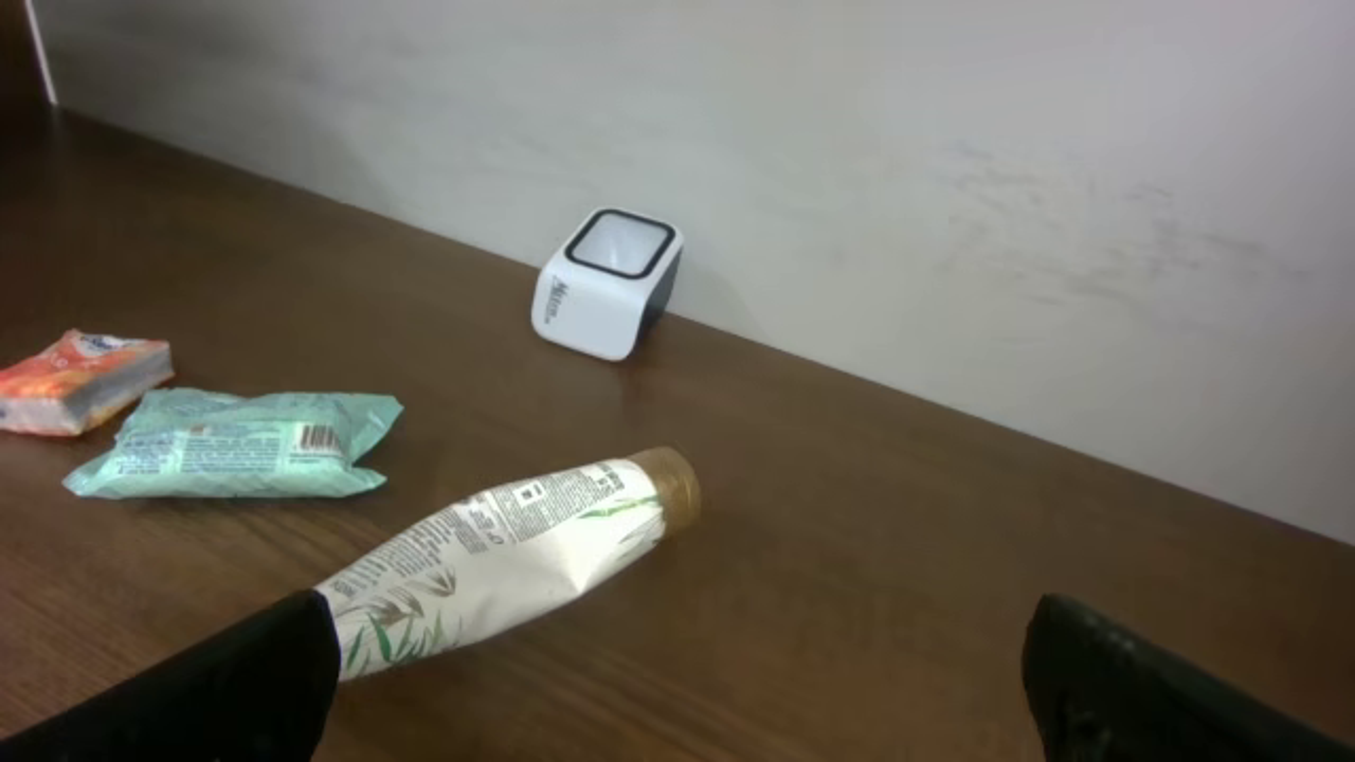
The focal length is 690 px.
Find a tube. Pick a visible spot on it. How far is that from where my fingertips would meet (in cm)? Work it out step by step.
Where the fingertips would meet: at (670, 630), depth ≈ 9.5 cm
Tube: at (530, 542), depth ≈ 30.3 cm
Forward = object depth - fingertip depth = 30.3 - 9.5 = 20.8 cm
Right of the fingertips ≈ -6.2 cm
Down from the fingertips ≈ 3.8 cm
Distance = √(forward² + right² + down²) = √(20.8² + (-6.2)² + 3.8²) = 22.0 cm
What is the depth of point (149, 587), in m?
0.287
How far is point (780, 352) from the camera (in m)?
0.641
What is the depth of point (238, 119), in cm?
77.1
